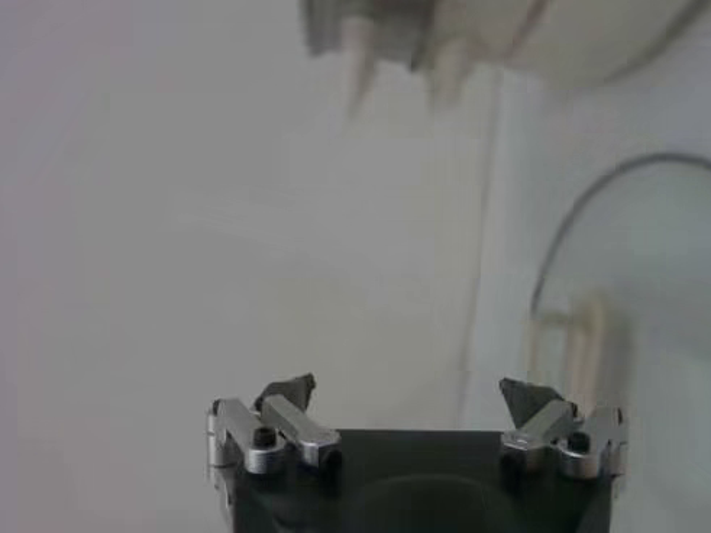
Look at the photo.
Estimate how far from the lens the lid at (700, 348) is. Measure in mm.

223 mm

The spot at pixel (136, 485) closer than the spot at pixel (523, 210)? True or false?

false

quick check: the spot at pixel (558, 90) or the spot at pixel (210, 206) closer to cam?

the spot at pixel (558, 90)

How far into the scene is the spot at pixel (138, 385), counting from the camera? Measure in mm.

650 mm

